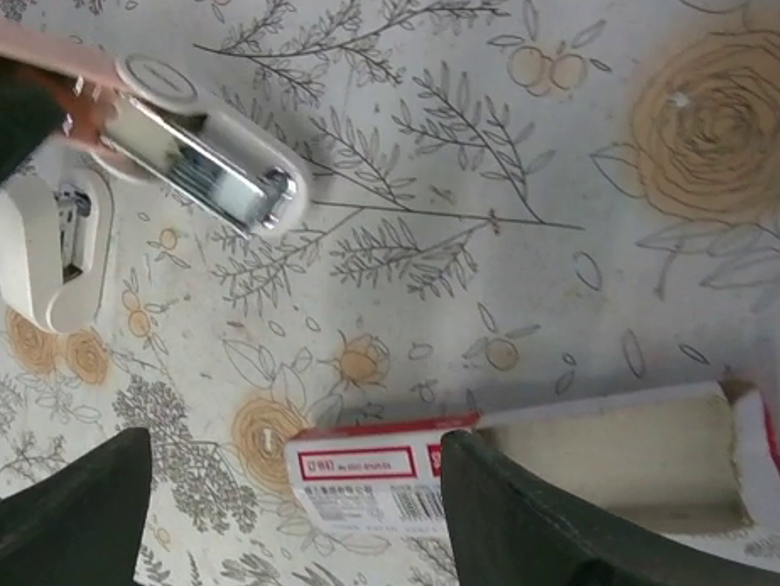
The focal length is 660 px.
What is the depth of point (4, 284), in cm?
26.4
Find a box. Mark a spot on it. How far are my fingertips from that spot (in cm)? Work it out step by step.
Where the fingertips would meet: pixel (294, 445), depth ≈ 14.9 cm
Box: pixel (681, 460), depth ≈ 16.9 cm
Ahead = object depth - fingertip depth = 16.9 - 14.9 = 2.0 cm
Right of the fingertips ≈ 10.0 cm
Down from the fingertips ≈ 0.7 cm
Straight-line distance = √(ahead² + right² + down²) = √(2.0² + 10.0² + 0.7²) = 10.2 cm
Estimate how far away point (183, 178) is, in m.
0.199
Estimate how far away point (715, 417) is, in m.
0.162
